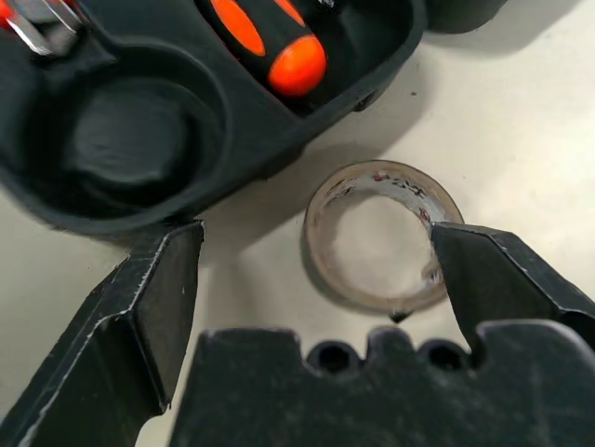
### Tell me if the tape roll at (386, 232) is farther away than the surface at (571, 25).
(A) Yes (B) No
B

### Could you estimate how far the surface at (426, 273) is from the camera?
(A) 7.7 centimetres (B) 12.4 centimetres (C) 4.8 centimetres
B

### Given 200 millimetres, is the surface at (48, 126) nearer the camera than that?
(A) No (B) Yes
B

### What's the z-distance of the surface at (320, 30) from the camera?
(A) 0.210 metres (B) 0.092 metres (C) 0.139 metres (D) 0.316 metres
C

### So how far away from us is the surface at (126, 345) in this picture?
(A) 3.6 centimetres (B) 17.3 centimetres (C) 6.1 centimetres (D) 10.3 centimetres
C

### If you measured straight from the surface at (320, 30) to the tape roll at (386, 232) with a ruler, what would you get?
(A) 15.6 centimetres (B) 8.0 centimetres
B

